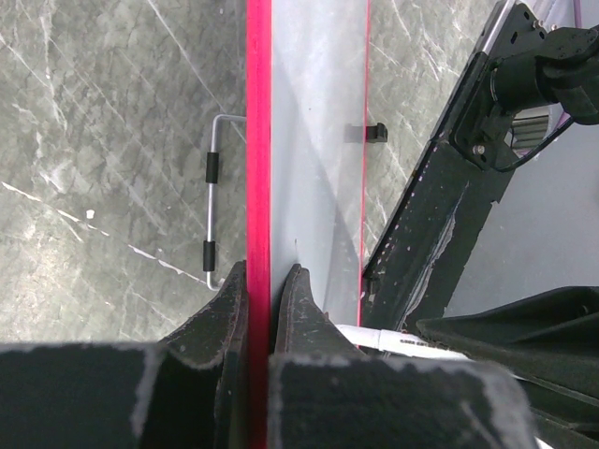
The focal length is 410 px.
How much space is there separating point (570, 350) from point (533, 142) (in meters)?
0.427

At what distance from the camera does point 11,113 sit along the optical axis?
0.284 metres

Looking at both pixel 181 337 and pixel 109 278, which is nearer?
pixel 181 337

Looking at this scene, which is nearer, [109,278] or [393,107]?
[109,278]

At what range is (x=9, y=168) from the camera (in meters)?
0.286

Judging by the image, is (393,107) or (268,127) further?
(393,107)

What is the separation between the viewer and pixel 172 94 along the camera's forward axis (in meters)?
0.331

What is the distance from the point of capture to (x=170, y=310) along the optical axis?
0.344 m

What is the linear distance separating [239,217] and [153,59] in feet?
0.486

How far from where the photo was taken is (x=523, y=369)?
156 millimetres

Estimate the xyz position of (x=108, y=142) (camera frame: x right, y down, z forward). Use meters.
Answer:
(-0.151, -0.064, 0.313)

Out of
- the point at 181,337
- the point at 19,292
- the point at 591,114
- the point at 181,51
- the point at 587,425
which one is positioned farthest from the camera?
the point at 591,114

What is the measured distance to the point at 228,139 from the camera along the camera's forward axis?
355 millimetres

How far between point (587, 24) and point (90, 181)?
652 millimetres

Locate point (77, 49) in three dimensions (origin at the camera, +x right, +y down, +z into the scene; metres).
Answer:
(-0.168, -0.132, 0.298)

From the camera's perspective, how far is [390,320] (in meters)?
0.445

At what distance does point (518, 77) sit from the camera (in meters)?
0.441

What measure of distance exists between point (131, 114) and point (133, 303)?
0.505 feet

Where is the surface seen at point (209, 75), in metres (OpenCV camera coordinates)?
(-0.077, -0.127, 0.343)

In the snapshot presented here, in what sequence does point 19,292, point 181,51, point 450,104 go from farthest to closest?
point 450,104, point 181,51, point 19,292

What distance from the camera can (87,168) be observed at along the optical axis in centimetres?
30.8

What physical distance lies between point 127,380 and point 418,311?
1.498 ft

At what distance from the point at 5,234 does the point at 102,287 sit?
0.079 m
